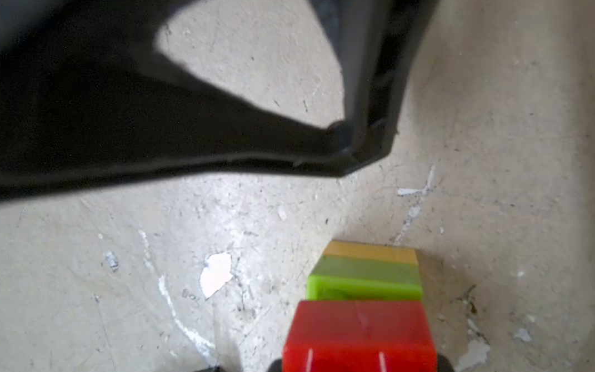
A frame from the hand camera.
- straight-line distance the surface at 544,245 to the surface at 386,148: 8.7 cm.
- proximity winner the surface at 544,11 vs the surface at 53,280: The surface at 544,11.
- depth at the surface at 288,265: 14.6 cm.
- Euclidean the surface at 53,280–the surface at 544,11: 21.1 cm.
